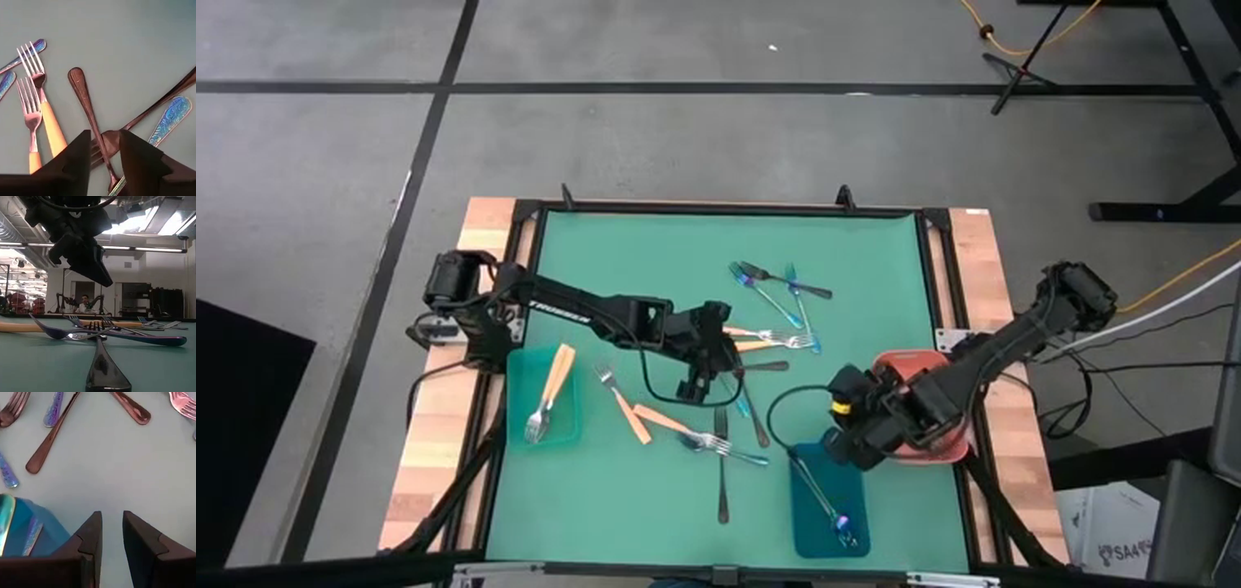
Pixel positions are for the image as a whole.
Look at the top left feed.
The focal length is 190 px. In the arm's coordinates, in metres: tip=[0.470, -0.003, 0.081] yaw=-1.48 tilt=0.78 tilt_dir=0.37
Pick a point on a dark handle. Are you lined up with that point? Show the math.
Dark handle: at (85, 98)
Spot straight below the gripper: (120, 155)
Offset right in the picture: about -0.034 m
Offset up in the picture: about 0.065 m
Picture right, in the arm's axes = (cos(yaw), sin(yaw)) = (cos(-1.48), sin(-1.48)) = (0.091, -0.996)
Picture up, in the arm's axes = (-sin(yaw), cos(yaw)) = (0.996, 0.091)
Move = offset right * picture right + offset up * picture up = -0.034 * (0.091, -0.996) + 0.065 * (0.996, 0.091) = (0.062, 0.040) m
Goal = tip + move = (0.470, -0.003) + (0.062, 0.040) = (0.532, 0.037) m
Length of the move = sqrt(0.062^2 + 0.040^2) = 0.074 m
Lined up (within 0.02 m)? 0.074 >= 0.02, so no
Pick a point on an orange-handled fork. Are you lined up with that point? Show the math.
Orange-handled fork: at (46, 117)
Spot straight below the gripper: (120, 155)
Offset right in the picture: about -0.078 m
Offset up in the picture: about 0.042 m
Picture right, in the arm's axes = (cos(yaw), sin(yaw)) = (cos(-1.48), sin(-1.48)) = (0.091, -0.996)
Picture up, in the arm's axes = (-sin(yaw), cos(yaw)) = (0.996, 0.091)
Move = offset right * picture right + offset up * picture up = -0.078 * (0.091, -0.996) + 0.042 * (0.996, 0.091) = (0.035, 0.082) m
Goal = tip + move = (0.470, -0.003) + (0.035, 0.082) = (0.505, 0.079) m
Length of the move = sqrt(0.035^2 + 0.082^2) = 0.089 m
Lined up (within 0.02 m)? 0.089 >= 0.02, so no
